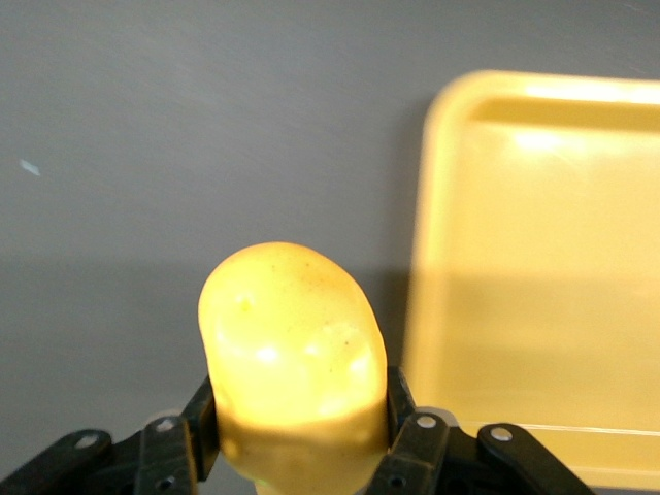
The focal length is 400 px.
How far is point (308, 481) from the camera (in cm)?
12.4
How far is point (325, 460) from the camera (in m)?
0.123
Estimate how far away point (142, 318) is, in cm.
28.4
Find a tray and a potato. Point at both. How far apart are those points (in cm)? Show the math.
Tray: pixel (546, 259), depth ~ 27.2 cm
Potato: pixel (294, 340), depth ~ 11.8 cm
Difference across the image ~ 15.9 cm
Depth difference = 27.2 - 11.8 = 15.4 cm
Distance = sqrt(difference across the image**2 + depth difference**2) = sqrt(15.9**2 + 15.4**2) = 22.1 cm
